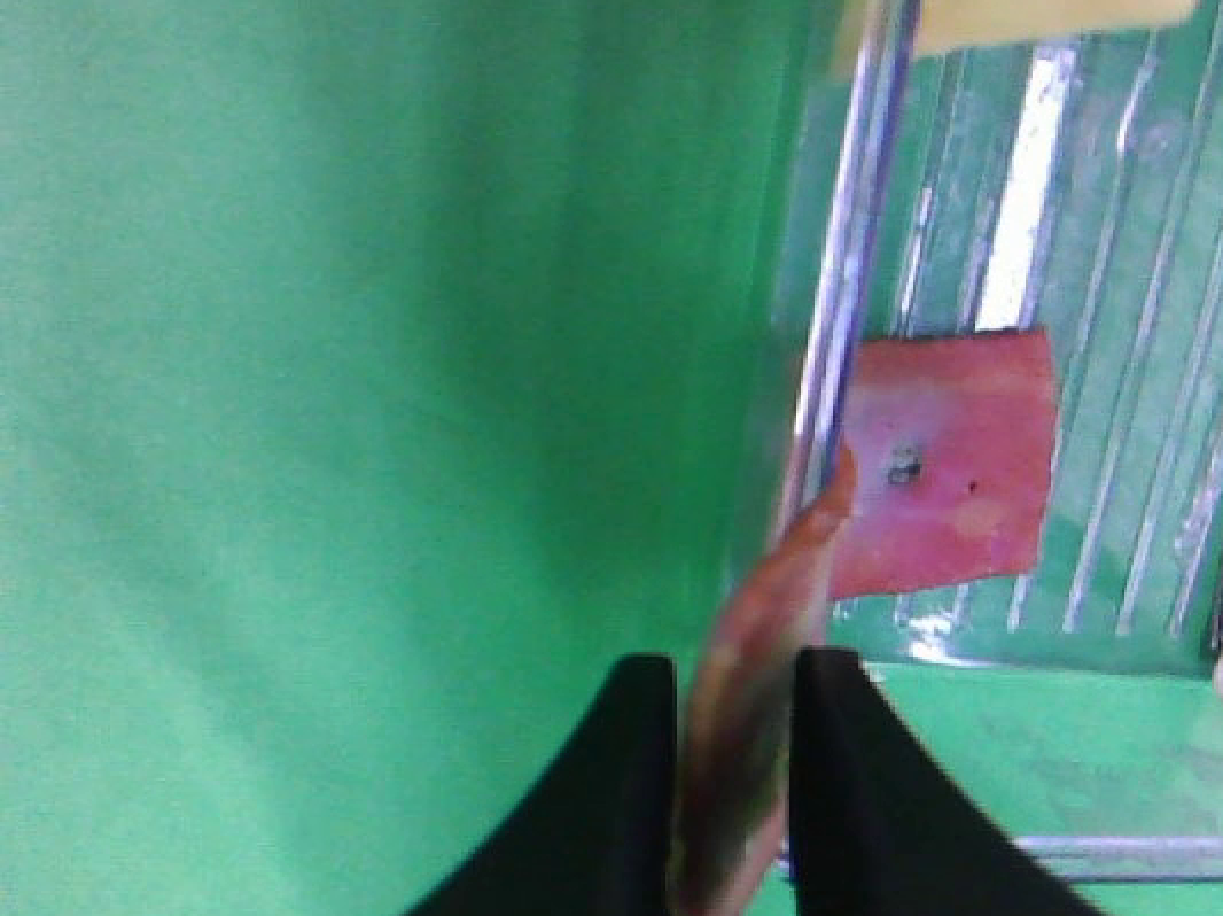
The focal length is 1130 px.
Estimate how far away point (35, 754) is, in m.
0.17
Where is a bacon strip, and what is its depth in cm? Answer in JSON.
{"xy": [946, 462], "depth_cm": 19.0}
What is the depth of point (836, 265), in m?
0.13
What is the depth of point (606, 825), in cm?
8.3
